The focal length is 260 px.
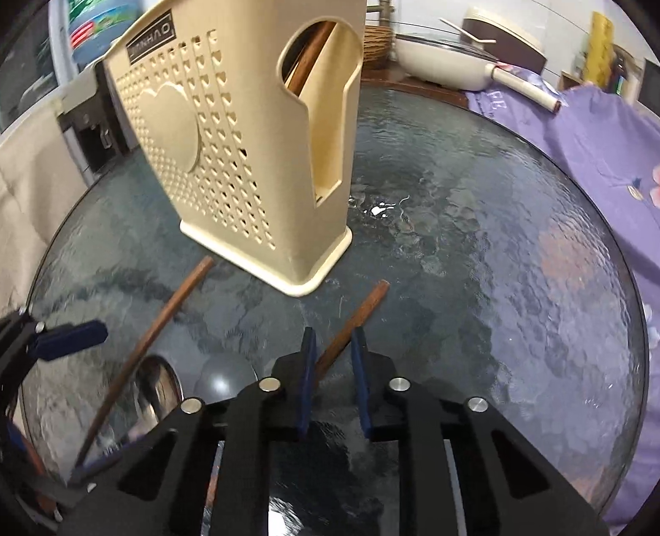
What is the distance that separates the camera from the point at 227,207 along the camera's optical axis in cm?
12.2

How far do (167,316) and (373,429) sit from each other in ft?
0.472

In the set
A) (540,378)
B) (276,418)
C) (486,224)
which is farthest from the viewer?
(486,224)

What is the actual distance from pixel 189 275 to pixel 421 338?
0.156m

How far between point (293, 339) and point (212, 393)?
55mm

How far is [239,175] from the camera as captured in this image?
0.094 metres

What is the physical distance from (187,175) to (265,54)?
92 mm

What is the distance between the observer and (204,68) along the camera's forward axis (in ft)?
0.187

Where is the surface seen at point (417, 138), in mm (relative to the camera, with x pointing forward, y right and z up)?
(282, 108, 161)

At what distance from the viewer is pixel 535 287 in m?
0.148

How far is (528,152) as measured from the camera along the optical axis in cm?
28.8

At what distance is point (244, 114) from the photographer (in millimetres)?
67

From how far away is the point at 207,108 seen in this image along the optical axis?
71mm

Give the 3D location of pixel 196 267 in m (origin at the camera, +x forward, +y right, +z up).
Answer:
(0.168, -0.094, 0.000)

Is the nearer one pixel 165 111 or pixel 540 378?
pixel 165 111

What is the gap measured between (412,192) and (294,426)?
0.664ft

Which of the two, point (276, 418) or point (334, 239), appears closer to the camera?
point (276, 418)

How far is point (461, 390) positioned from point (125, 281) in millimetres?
246

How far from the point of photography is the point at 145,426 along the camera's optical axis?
0.099 metres

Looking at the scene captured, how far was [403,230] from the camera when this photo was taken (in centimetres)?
18.3

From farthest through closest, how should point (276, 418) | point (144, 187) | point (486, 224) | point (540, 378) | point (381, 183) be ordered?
point (144, 187) → point (381, 183) → point (486, 224) → point (540, 378) → point (276, 418)

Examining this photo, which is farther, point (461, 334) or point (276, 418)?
point (461, 334)

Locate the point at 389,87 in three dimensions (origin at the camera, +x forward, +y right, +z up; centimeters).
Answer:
(48.7, 13.7, 41.9)
